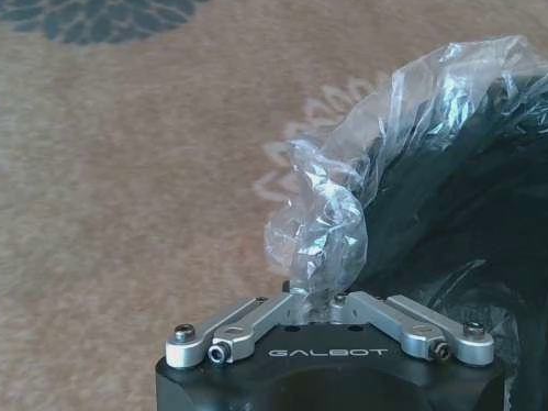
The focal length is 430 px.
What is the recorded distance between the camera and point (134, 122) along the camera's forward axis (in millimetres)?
541

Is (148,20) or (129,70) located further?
(148,20)

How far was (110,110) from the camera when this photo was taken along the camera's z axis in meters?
0.545

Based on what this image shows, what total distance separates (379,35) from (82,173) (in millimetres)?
488

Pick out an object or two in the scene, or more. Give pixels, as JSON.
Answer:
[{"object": "crinkled clear plastic liner", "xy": [400, 139]}]

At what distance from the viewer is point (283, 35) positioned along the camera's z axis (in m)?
0.651

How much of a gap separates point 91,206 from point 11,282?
105 mm

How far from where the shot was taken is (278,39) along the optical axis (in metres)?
0.646

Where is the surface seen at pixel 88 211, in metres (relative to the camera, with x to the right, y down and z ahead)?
(-0.200, 0.006, 0.476)

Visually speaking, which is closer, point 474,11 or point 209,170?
point 209,170

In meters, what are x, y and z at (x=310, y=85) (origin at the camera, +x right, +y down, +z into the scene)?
(0.052, -0.171, 0.607)

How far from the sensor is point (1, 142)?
0.505 meters

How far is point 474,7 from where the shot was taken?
75.1 centimetres

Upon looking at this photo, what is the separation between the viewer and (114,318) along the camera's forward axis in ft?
1.397

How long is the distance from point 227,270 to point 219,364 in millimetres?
332

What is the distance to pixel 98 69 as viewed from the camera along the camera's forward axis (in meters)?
0.575
